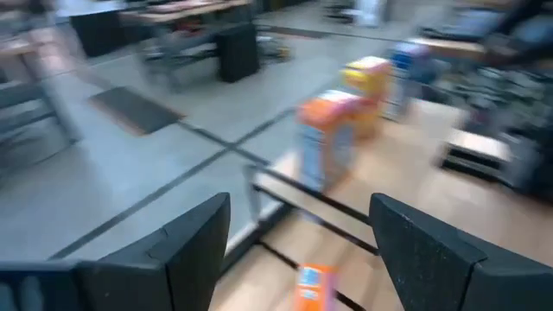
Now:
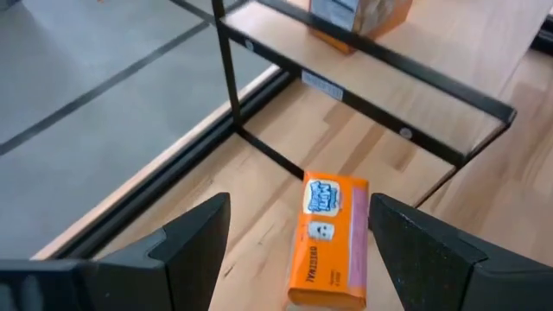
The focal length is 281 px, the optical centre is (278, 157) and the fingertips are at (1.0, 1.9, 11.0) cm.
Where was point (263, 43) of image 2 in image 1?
[273, 192]
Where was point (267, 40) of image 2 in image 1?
[275, 190]
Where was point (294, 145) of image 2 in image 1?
[294, 252]
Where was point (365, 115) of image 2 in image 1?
[342, 237]
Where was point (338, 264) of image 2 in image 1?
out of view
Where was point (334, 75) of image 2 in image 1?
[313, 212]
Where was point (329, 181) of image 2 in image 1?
[315, 269]
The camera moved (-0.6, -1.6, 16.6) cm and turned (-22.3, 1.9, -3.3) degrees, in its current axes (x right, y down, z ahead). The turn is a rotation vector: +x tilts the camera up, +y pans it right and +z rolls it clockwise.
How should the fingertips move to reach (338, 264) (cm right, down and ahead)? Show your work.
Same point in image 1: out of view, so can't triangulate
Depth by eye ≈ 14.2 cm
Right of the camera = (x - centre x) · depth / focal length = (338 - 278) · 14.2 / 281 = 3.0 cm
Down from the camera = (y - centre y) · depth / focal length = (264 - 157) · 14.2 / 281 = 5.4 cm
Offset = (right, down, depth) - fingertips = (3.0, 5.4, 14.2) - (1.0, 1.9, 11.0) = (2.0, 3.5, 3.2) cm
If I closed now, would that point be between the fingertips? no
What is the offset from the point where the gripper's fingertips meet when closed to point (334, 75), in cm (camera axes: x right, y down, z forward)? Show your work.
Same point in image 1: (313, 212)
Lens distortion: small, but the shift is too small to rely on once the turn is undone
Depth by eye ≈ 18.5 cm
Right of the camera = (x - centre x) · depth / focal length = (334 - 278) · 18.5 / 281 = 3.7 cm
Down from the camera = (y - centre y) · depth / focal length = (75 - 157) · 18.5 / 281 = -5.4 cm
Offset = (right, down, depth) - fingertips = (3.7, -5.4, 18.5) - (1.0, 1.9, 11.0) = (2.7, -7.3, 7.5) cm
If I closed now, would that point be between the fingertips? no
